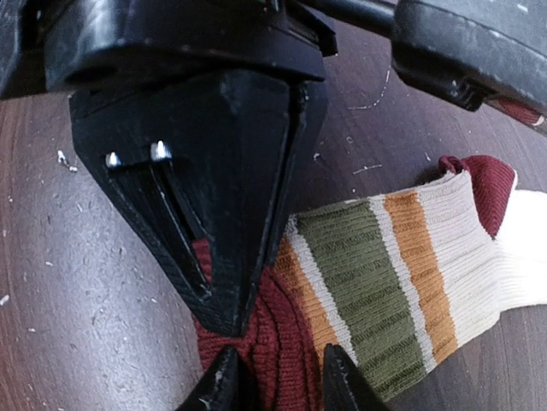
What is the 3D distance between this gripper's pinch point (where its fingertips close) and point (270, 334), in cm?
1.2

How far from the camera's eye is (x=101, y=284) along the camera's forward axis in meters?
0.10

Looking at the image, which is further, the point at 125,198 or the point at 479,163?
the point at 479,163

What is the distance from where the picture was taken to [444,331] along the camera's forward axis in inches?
4.25

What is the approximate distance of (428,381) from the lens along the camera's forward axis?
10.9cm

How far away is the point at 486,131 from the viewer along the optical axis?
0.577 feet

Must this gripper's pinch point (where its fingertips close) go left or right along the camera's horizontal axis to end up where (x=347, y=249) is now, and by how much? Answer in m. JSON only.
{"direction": "right", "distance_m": 0.026}

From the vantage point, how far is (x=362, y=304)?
106 mm

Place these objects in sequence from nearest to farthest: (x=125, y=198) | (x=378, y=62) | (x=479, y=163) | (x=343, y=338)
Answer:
1. (x=125, y=198)
2. (x=343, y=338)
3. (x=479, y=163)
4. (x=378, y=62)

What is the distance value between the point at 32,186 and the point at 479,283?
0.742 ft

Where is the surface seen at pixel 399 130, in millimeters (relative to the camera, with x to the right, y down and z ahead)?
(71, -42, 154)

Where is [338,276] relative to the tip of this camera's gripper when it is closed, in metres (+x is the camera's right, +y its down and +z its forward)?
(0.022, -0.026, 0.017)

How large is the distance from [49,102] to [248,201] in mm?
149

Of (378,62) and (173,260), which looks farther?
(378,62)

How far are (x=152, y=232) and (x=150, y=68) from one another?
5.7 centimetres

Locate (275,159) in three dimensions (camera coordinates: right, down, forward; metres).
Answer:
(0.000, -0.010, 0.063)

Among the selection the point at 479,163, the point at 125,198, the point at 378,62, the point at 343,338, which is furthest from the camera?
the point at 378,62

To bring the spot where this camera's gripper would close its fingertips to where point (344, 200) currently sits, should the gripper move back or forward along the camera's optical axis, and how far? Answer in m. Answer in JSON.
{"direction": "forward", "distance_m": 0.040}

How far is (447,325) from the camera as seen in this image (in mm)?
109

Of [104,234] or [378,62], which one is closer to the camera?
[104,234]

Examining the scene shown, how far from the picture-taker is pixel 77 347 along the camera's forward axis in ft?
0.29

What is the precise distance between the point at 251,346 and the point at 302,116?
0.07 m

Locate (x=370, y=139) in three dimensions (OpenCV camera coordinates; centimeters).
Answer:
(5.0, -3.4, 14.8)

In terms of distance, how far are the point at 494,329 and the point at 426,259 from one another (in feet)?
0.25

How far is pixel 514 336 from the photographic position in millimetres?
125

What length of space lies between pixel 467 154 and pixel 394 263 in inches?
4.16

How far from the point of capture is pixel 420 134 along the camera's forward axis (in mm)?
157
